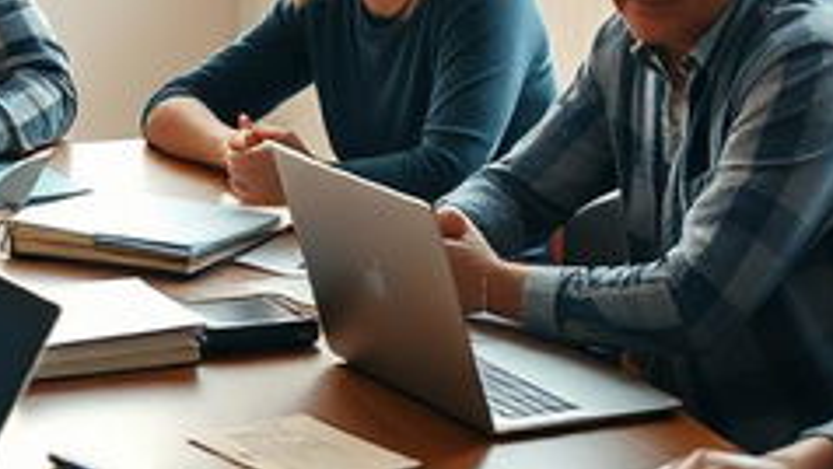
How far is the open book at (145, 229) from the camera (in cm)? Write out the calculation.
Opposite edges: (8, 220), (272, 240)
True size ~ 29.4 cm
Size in pixels = sqrt((272 - 8)**2 + (240 - 220)**2) = 265 px
Focal length ~ 2920 px
Depth = focal length * true size / size in pixels = 2920 * 29.4 / 265 = 324.0 cm
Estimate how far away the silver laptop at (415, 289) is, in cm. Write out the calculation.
Opposite edges: (277, 154), (617, 425)
True size ~ 40.0 cm
Size in pixels = sqrt((617 - 277)**2 + (425 - 154)**2) = 435 px
Depth = focal length * true size / size in pixels = 2920 * 40.0 / 435 = 268.5 cm
